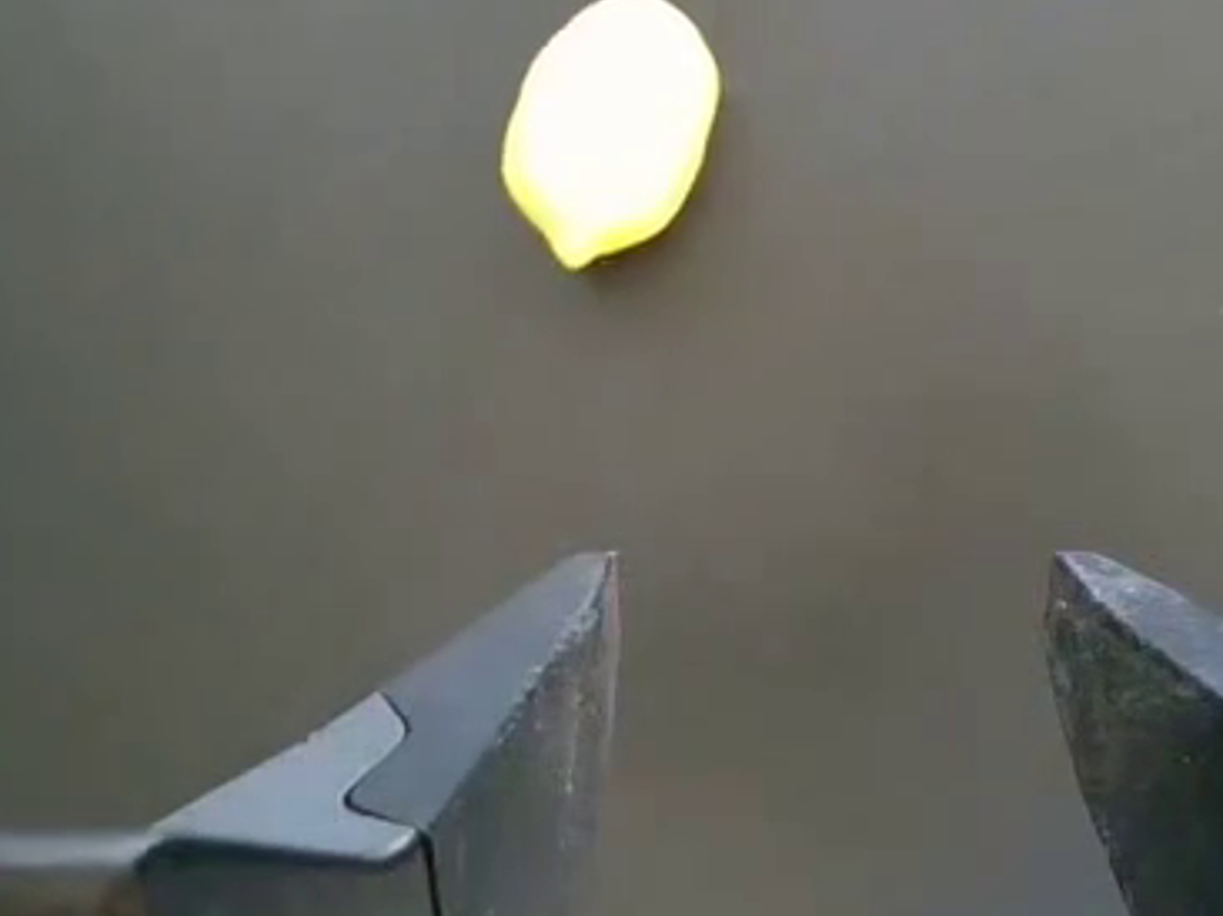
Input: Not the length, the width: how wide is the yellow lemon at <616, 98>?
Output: 65 mm.
